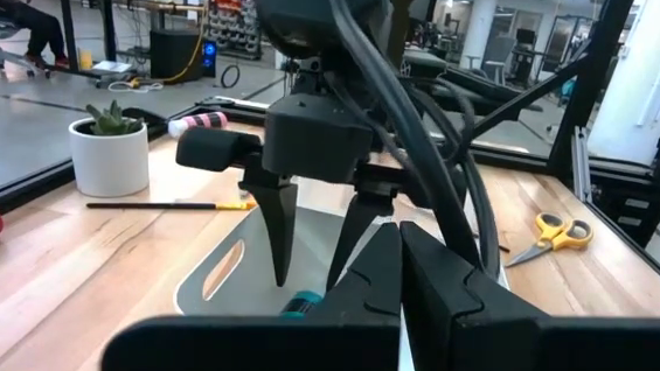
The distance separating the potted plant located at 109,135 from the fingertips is 17 in.
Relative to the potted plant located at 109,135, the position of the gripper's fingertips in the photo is lower.
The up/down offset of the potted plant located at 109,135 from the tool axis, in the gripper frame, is 2 in down.
